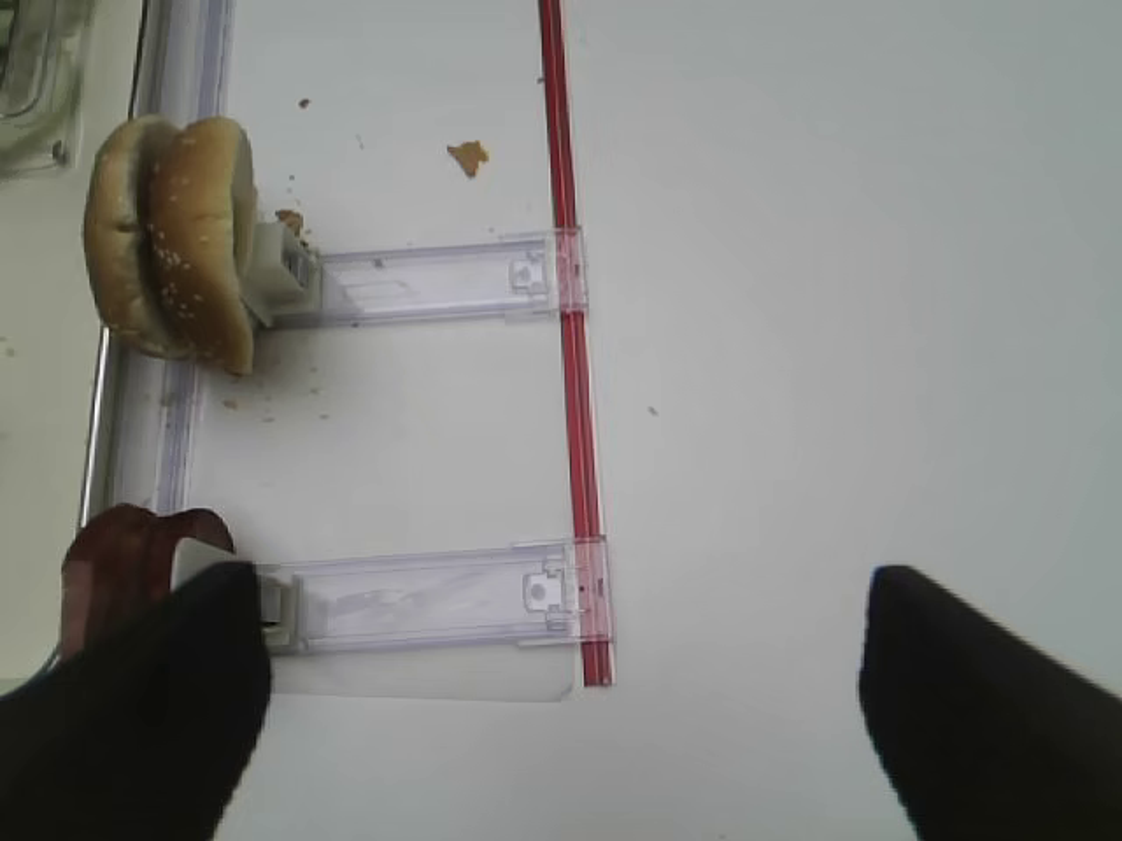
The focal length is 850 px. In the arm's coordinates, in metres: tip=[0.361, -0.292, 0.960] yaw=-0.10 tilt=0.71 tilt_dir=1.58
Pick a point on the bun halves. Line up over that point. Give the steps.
Bun halves: at (174, 237)
Where the gripper would land: (612, 663)
Error right in the image ≈ -0.134 m
Error up in the image ≈ 0.128 m
Image right, in the arm's axes = (cos(yaw), sin(yaw)) = (cos(-0.10), sin(-0.10)) = (0.995, -0.100)
Image up, in the arm's axes = (-sin(yaw), cos(yaw)) = (0.100, 0.995)
Move = error right × image right + error up × image up = -0.134 × (0.995, -0.100) + 0.128 × (0.100, 0.995) = (-0.121, 0.141) m
Goal = tip + move = (0.361, -0.292) + (-0.121, 0.141) = (0.240, -0.151) m
Distance to move = √((-0.121)² + 0.141²) = 0.186 m
Lined up to begin with (within 0.02 m)? 0.186 ≥ 0.02, so no
